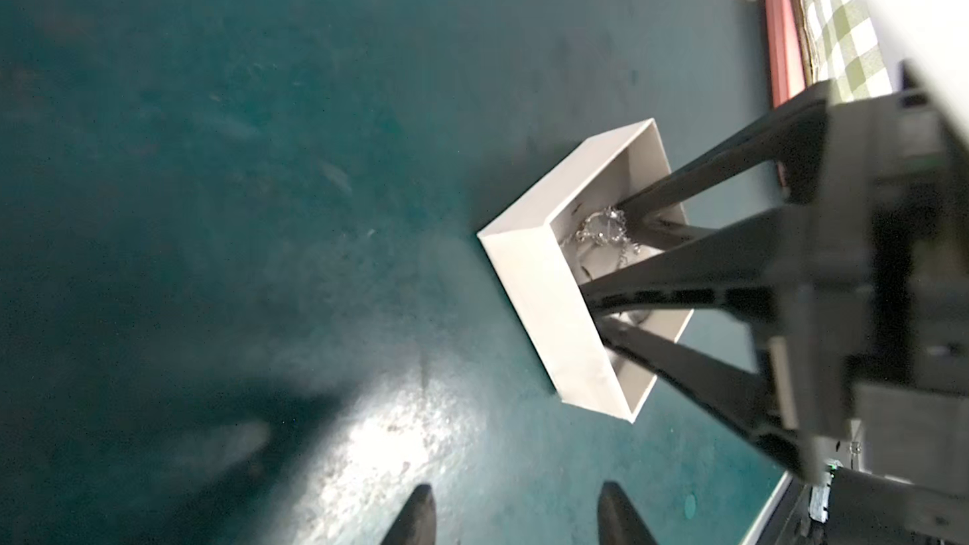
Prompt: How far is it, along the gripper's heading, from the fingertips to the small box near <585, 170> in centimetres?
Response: approximately 8.9 cm

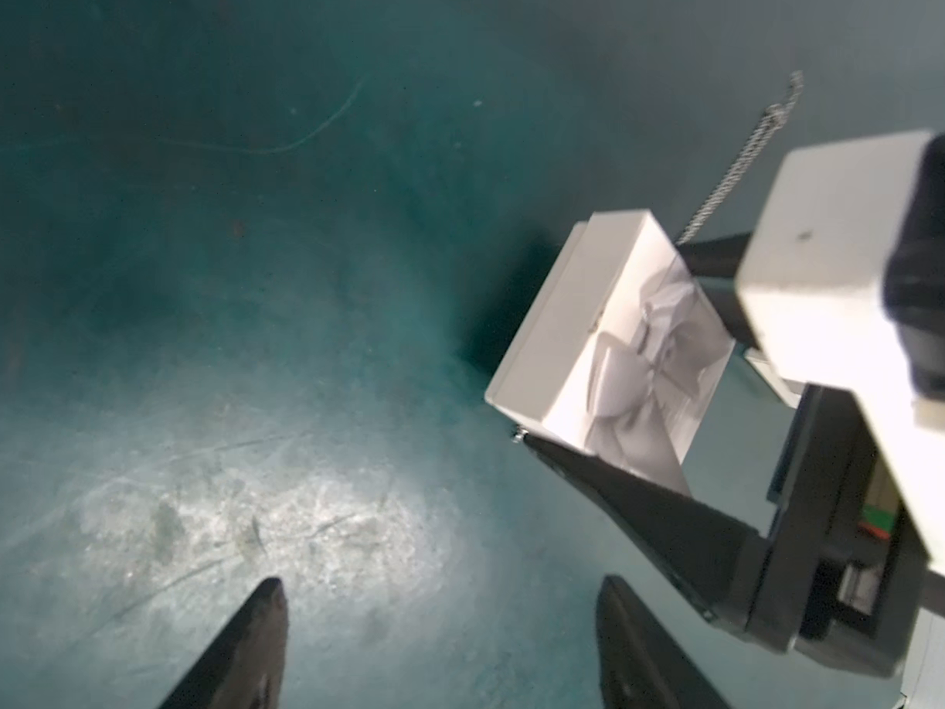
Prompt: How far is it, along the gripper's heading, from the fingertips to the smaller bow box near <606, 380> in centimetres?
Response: approximately 7.6 cm

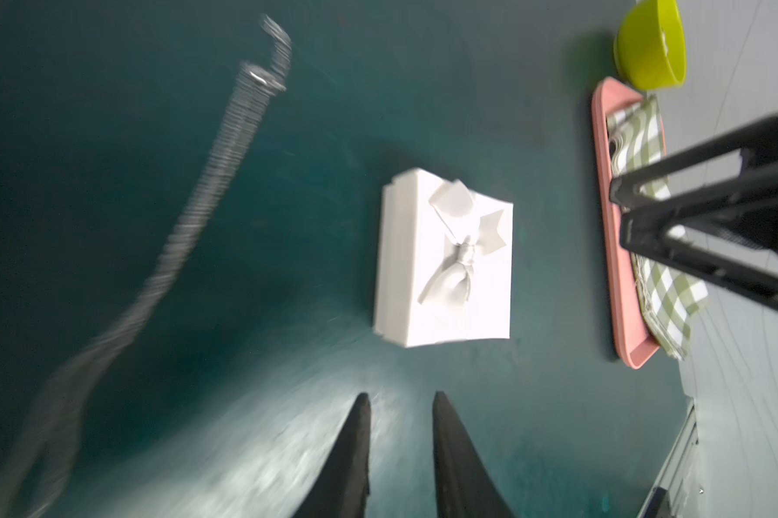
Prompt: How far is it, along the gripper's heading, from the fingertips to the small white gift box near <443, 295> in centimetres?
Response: approximately 4.6 cm

